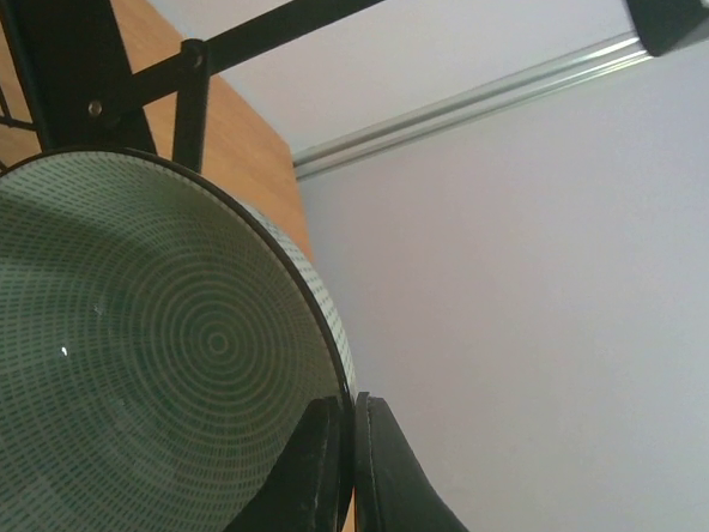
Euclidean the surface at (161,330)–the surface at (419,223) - 47.1 cm
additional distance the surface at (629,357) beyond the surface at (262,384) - 36.2 cm
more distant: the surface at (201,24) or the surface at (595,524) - the surface at (595,524)
